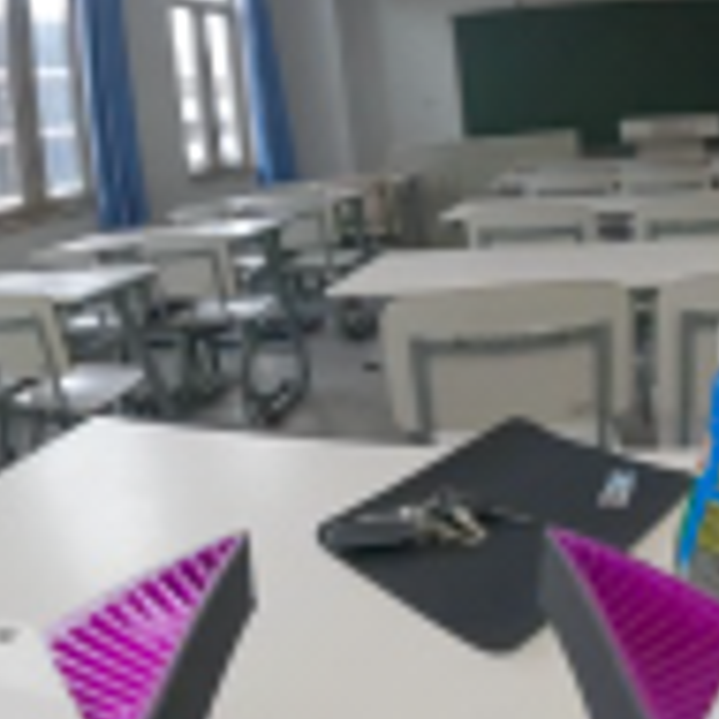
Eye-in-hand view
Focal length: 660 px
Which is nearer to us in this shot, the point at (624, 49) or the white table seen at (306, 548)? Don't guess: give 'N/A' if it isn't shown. the white table seen at (306, 548)
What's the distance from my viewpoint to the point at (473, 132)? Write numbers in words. five hundred eighty-three centimetres
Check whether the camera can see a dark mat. yes
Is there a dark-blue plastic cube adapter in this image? no
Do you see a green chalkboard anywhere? yes
